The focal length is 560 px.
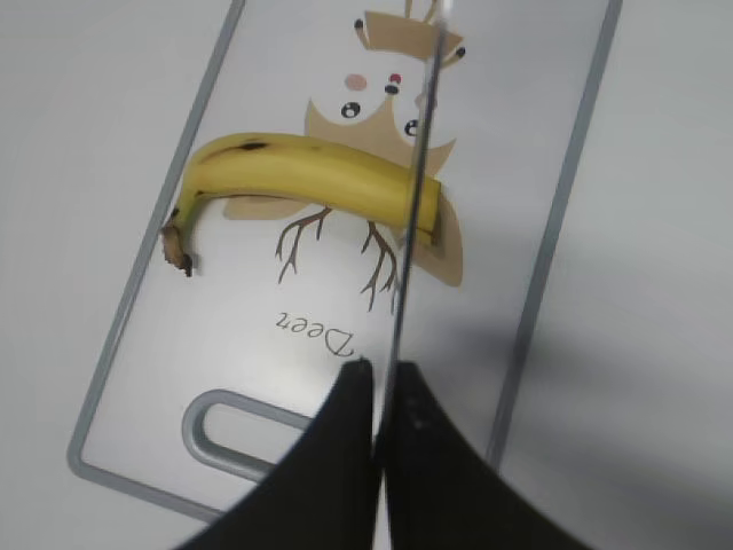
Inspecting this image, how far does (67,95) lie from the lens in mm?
342

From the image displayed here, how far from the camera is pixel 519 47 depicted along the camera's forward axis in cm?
33.0

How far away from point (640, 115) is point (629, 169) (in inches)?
1.27

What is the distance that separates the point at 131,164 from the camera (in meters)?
0.335

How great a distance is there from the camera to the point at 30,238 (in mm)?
333

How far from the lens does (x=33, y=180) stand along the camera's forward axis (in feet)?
1.106

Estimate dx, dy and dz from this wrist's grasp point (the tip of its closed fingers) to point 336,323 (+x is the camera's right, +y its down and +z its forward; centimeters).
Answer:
(-2.1, 0.7, 19.4)

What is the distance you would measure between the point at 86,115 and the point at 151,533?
0.243m

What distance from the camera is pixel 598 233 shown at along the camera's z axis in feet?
1.035

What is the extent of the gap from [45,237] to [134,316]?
0.073 meters

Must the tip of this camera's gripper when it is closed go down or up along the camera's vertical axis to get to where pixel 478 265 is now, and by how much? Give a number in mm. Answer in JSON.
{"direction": "up", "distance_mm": 26}

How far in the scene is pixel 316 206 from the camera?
323 millimetres

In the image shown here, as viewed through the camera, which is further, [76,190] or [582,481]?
[76,190]

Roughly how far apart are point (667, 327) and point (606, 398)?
0.167ft

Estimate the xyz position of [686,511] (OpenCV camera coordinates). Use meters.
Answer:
(0.165, 0.134, 0.296)

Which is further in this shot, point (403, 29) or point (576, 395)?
point (403, 29)

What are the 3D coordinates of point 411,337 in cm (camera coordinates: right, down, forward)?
(2.3, 4.6, 31.1)

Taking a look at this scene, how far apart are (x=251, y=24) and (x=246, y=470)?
10.12 inches

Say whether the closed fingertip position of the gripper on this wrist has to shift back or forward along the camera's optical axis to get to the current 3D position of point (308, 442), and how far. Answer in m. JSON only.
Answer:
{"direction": "back", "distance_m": 0.034}

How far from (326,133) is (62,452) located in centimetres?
23.3

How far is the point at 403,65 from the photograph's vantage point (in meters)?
0.331

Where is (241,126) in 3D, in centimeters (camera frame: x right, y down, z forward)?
(-7.6, -7.5, 33.2)

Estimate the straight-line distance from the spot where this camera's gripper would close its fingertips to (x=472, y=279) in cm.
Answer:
20.1

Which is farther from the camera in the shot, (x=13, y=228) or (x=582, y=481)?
(x=13, y=228)

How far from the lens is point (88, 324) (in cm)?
32.5
